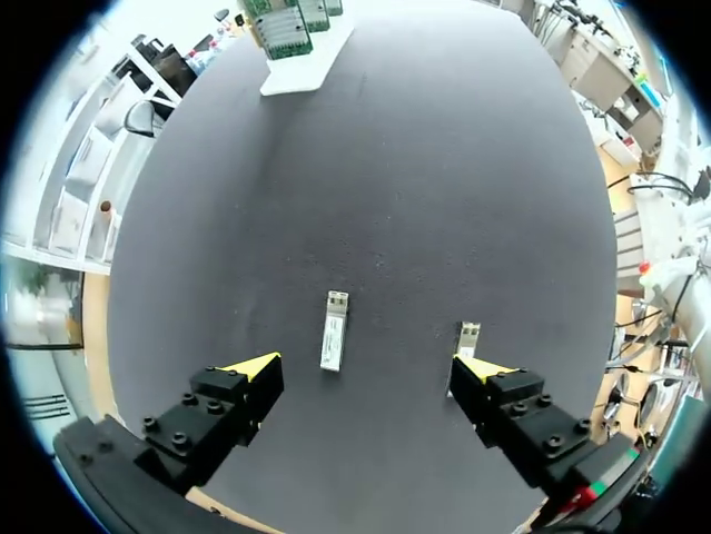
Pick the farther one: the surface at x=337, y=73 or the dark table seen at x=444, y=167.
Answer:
surface at x=337, y=73
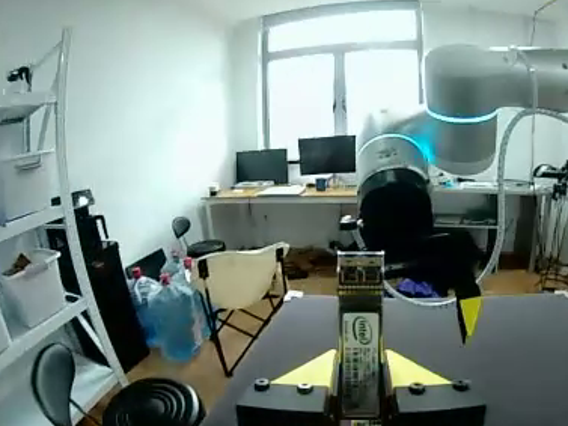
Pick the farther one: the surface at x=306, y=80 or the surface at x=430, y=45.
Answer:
surface at x=306, y=80
